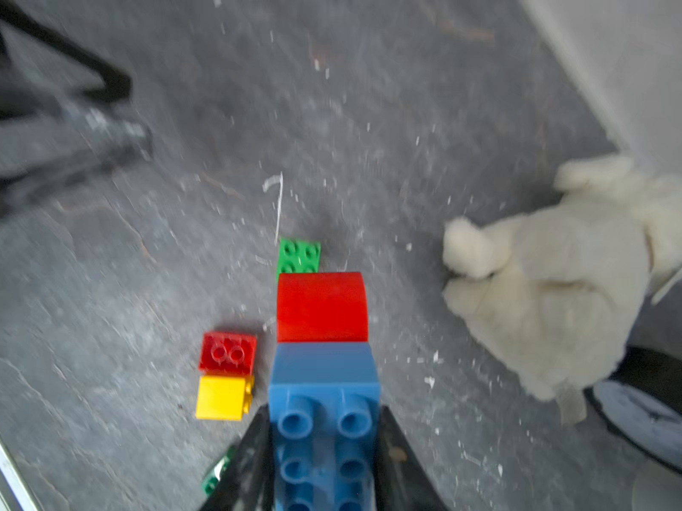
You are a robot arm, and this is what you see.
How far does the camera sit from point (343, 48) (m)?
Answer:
Approximately 0.32 m.
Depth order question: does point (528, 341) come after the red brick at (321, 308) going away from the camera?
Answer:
Yes
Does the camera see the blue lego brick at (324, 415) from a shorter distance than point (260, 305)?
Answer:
Yes
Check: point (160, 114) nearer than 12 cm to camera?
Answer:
No
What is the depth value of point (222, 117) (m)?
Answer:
Looks like 0.29 m.
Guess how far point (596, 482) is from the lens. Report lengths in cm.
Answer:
About 32 cm from the camera.
